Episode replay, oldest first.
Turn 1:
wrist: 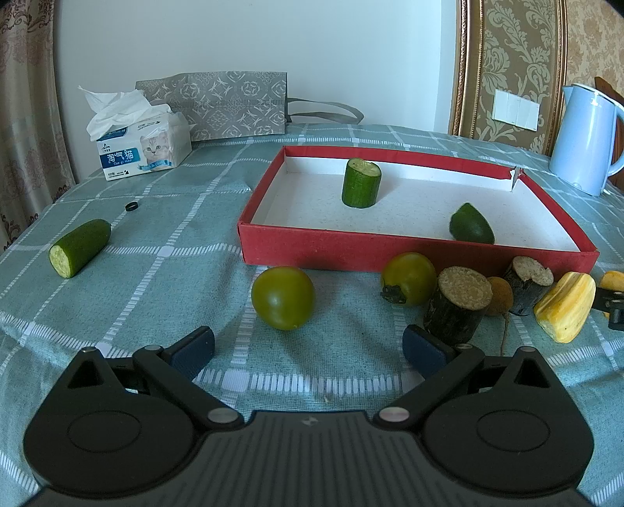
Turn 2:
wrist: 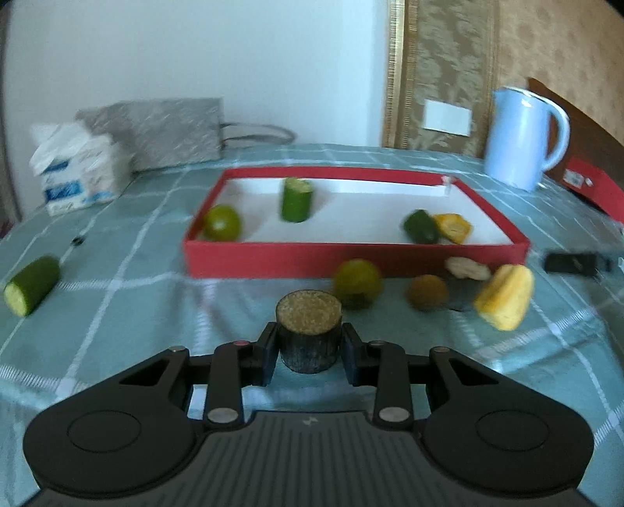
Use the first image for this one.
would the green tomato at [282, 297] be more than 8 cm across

No.

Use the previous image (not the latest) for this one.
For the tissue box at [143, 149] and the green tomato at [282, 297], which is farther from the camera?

The tissue box.

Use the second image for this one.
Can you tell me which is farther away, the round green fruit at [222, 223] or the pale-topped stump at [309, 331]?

The round green fruit.

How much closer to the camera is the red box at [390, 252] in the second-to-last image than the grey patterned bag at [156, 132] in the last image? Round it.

24 cm.

